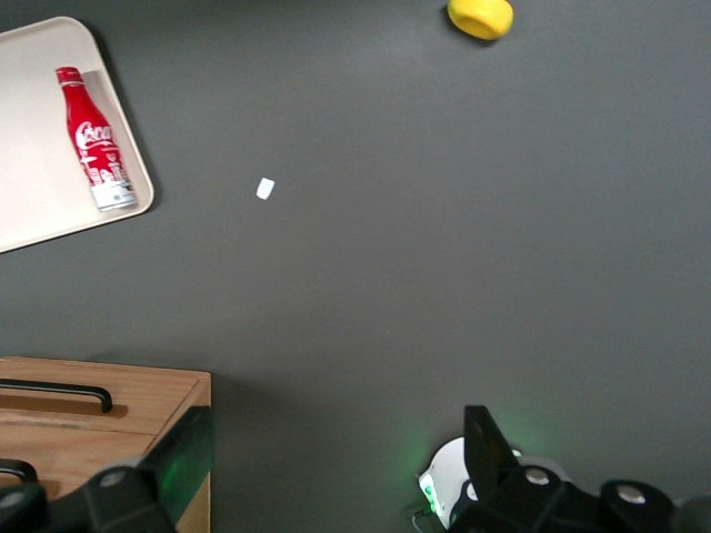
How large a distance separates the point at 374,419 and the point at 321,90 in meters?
0.531

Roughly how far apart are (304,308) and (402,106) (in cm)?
33.7

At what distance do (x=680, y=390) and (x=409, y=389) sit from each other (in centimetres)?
47.1

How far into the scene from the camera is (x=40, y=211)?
0.630m

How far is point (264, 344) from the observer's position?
691 millimetres

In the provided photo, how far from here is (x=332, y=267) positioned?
66.3 cm

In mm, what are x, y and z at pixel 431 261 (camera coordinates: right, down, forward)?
(110, -9, 665)

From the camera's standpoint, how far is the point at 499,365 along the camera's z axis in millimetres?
712

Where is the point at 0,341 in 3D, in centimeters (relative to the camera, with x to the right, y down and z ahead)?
(-57.5, 11.9, 67.8)

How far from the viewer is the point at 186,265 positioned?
657 millimetres

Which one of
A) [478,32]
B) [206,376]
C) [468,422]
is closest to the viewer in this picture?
[468,422]

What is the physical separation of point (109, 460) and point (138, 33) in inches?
21.68

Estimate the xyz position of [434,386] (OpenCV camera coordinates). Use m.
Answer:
(0.125, 0.201, 0.718)

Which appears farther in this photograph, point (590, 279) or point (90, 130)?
point (590, 279)

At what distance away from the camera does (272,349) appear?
0.694 m

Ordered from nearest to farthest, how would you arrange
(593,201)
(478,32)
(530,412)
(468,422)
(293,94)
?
(468,422) → (478,32) → (293,94) → (593,201) → (530,412)

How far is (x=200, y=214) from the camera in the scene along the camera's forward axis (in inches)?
25.15

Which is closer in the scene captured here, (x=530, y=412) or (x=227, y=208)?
(x=227, y=208)

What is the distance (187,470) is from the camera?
0.395ft

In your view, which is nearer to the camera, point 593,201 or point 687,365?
point 593,201

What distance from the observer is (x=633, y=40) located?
58.4 cm

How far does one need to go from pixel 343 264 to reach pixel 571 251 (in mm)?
356

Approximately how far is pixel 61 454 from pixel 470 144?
655 mm
